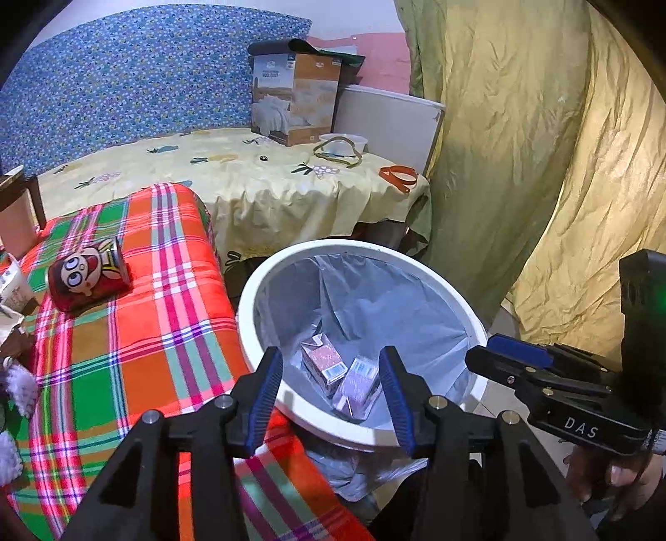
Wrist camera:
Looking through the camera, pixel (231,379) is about 160 mm away.
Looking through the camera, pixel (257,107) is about 1134 mm away.
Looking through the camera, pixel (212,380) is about 156 mm away.
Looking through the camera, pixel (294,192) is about 647 mm away.
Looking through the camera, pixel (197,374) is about 156 mm away.
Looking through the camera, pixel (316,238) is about 764 mm away.
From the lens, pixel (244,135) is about 1150 mm away.
